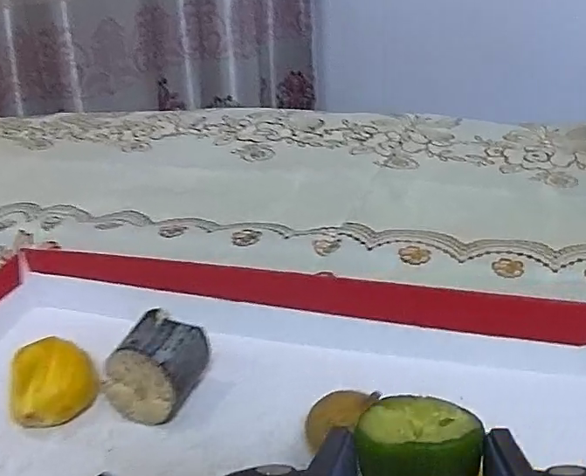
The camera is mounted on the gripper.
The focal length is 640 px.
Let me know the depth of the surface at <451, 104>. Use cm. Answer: About 121.1 centimeters
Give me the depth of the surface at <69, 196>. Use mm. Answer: About 496 millimeters
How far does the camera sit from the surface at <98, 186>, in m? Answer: About 0.510 meters
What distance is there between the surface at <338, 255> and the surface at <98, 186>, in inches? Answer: About 9.2 inches
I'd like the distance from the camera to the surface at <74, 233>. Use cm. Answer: About 43.5 centimeters
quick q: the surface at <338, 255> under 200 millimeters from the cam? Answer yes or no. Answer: No
